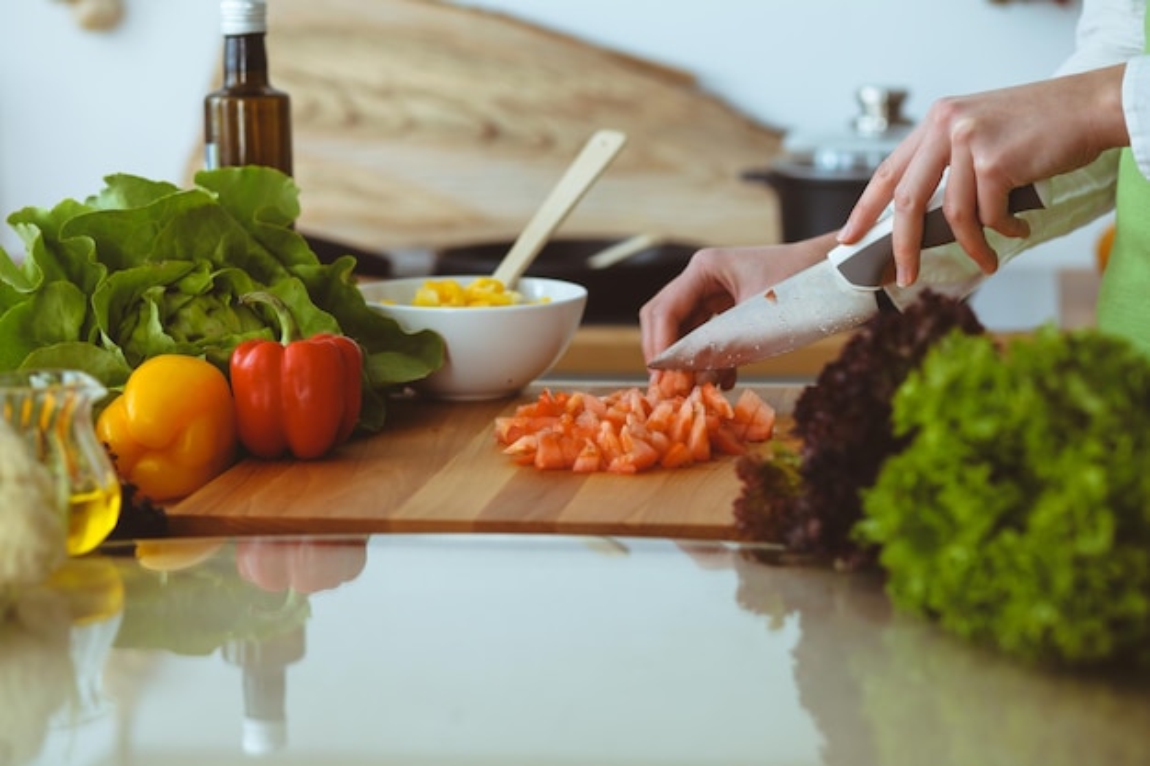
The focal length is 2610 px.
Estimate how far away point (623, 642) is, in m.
1.336
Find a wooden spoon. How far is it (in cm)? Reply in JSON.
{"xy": [559, 204], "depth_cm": 199.6}
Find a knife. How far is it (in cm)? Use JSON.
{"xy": [812, 298], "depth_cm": 176.9}
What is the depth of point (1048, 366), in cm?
128.1
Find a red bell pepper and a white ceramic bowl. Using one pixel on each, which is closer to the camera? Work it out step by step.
Red bell pepper: at (294, 390), depth ≈ 169.5 cm
White ceramic bowl: at (487, 333), depth ≈ 189.1 cm
Comparison: 169.5 < 189.1
Closer to the camera: red bell pepper
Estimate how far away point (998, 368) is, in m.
1.287
